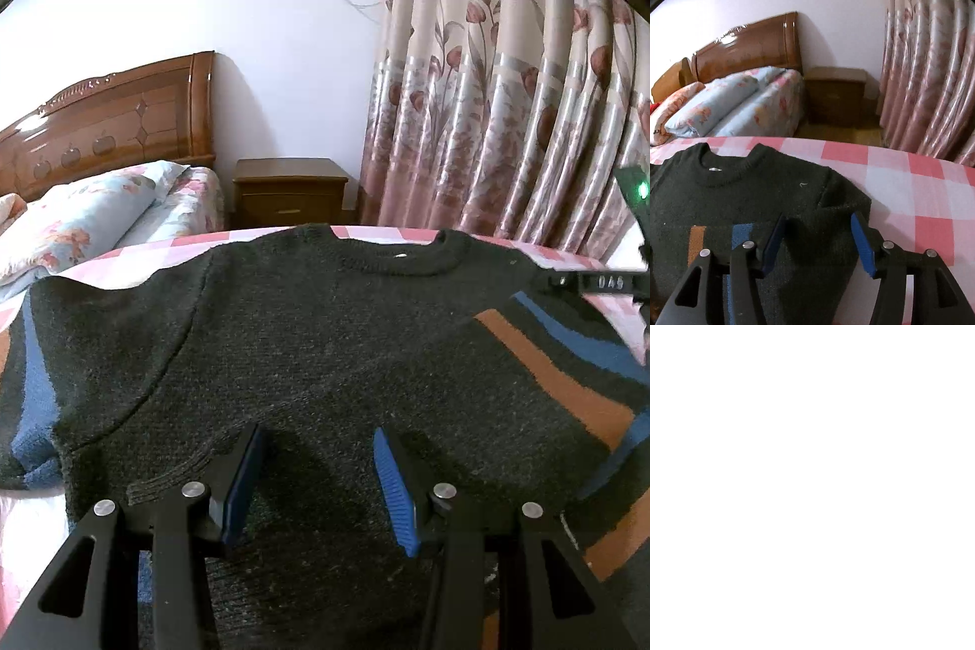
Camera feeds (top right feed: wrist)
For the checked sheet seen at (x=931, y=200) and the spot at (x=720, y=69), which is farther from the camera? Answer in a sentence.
Of the checked sheet seen at (x=931, y=200) and the spot at (x=720, y=69), the one sitting further away is the spot at (x=720, y=69).
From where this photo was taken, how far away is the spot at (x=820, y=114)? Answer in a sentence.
The range from the camera to the spot at (x=820, y=114) is 122.9 cm.
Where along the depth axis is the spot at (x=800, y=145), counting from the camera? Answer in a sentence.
The distance between the camera and the spot at (x=800, y=145) comes out to 20.4 cm.
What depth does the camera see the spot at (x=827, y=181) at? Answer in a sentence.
The estimated depth of the spot at (x=827, y=181) from the camera is 13.6 cm.
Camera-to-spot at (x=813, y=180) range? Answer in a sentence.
The scene depth at the spot at (x=813, y=180) is 14.2 cm.
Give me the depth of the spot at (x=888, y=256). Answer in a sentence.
The distance between the lens and the spot at (x=888, y=256) is 6.1 cm.
